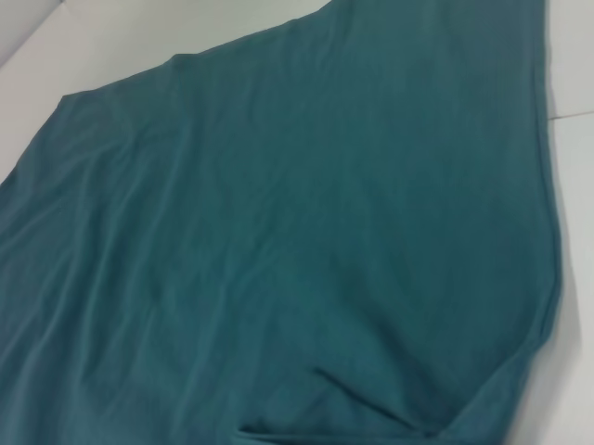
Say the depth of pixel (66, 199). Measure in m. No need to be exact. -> 0.50 m
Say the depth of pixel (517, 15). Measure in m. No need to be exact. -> 0.39 m
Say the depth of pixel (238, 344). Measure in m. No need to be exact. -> 0.30 m
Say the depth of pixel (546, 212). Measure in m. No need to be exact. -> 0.27 m
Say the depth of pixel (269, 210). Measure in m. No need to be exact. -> 0.37 m
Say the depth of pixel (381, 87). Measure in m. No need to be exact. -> 0.41 m
